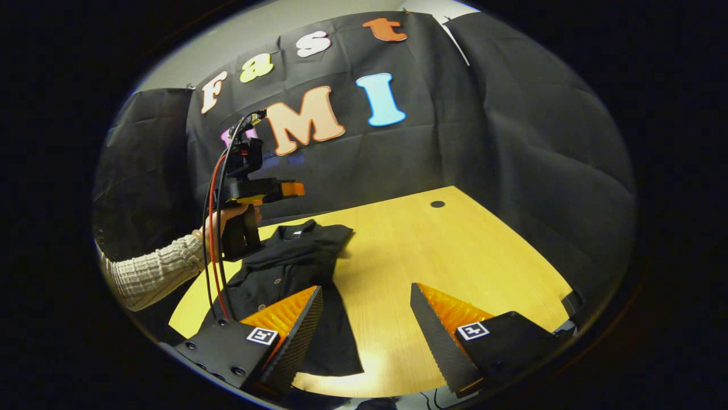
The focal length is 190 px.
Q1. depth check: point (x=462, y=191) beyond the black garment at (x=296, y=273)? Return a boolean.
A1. True

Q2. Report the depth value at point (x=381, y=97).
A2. ~64.1 centimetres

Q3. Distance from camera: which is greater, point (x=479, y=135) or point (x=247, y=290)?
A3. Point (x=479, y=135)

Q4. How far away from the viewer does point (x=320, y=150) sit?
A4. ~78.4 centimetres

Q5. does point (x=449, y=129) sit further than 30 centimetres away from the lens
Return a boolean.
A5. True

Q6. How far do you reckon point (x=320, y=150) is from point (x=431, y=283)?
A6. ~75.1 centimetres

